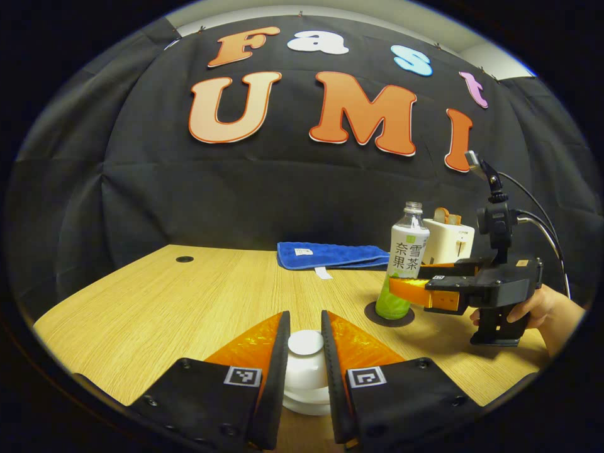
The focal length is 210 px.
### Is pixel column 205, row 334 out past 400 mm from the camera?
nope

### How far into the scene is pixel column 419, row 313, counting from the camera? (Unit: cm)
About 30.0 cm from the camera.

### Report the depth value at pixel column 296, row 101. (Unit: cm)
Somewhere near 52.6 cm.

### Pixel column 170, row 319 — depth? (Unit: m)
About 0.245 m from the camera.

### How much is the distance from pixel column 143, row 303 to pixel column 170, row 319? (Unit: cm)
Looks like 8.6 cm.

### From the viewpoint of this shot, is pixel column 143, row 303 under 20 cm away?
nope

